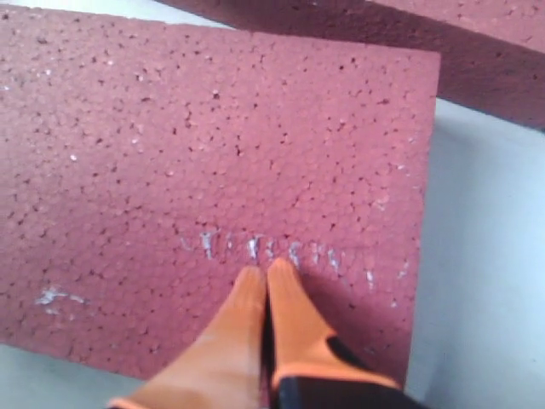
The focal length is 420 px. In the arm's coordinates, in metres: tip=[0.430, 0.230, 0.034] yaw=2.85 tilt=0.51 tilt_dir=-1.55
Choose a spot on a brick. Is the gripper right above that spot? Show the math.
Brick: at (176, 155)
Where the gripper would land: (269, 296)
Gap right in the image ≈ -0.030 m
Gap up in the image ≈ 0.042 m
Image right, in the arm's axes = (cos(yaw), sin(yaw)) = (cos(2.85), sin(2.85)) = (-0.958, 0.287)
Image up, in the arm's axes = (-sin(yaw), cos(yaw)) = (-0.287, -0.958)
Move = gap right × image right + gap up × image up = -0.030 × (-0.958, 0.287) + 0.042 × (-0.287, -0.958) = (0.017, -0.049) m
Target = tip + move = (0.430, 0.230) + (0.017, -0.049) = (0.447, 0.181) m
Length of the move = √(0.017² + (-0.049)²) = 0.052 m
Lined up (within 0.02 m)? 0.052 ≥ 0.02, so no
